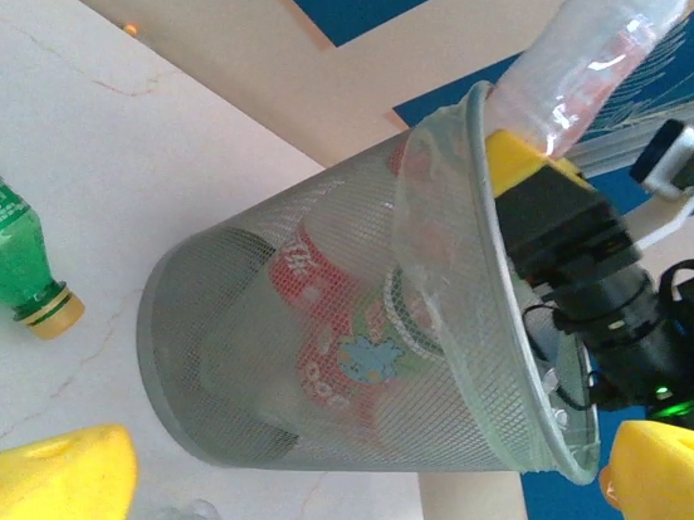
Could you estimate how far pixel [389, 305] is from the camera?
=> 25.2 centimeters
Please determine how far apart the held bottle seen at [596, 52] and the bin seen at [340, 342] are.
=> 20.9 centimeters
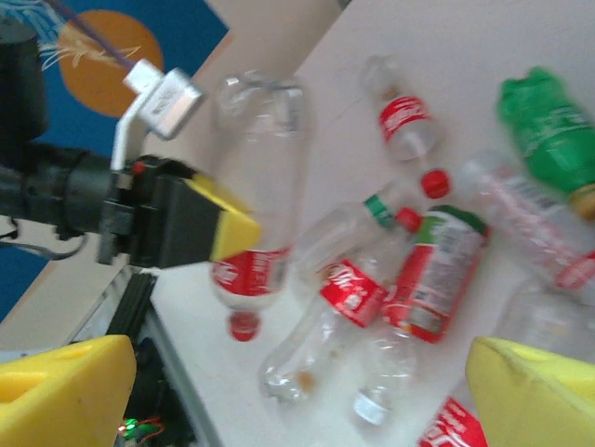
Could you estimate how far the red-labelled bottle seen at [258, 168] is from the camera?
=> 24.1 centimeters
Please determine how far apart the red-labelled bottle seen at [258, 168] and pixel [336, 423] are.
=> 27.6 centimeters
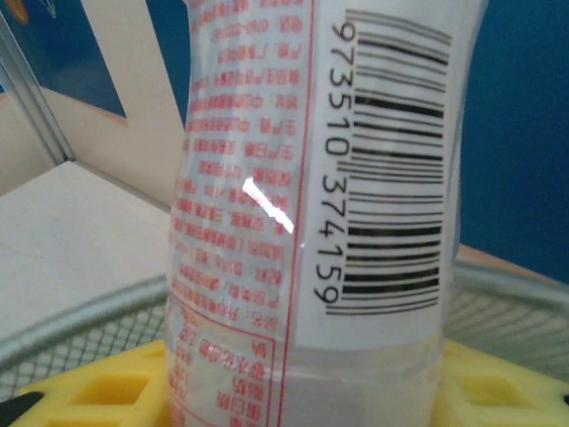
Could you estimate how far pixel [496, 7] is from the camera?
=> 20.1 centimeters
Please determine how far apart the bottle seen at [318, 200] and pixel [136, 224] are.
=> 56.1 centimeters
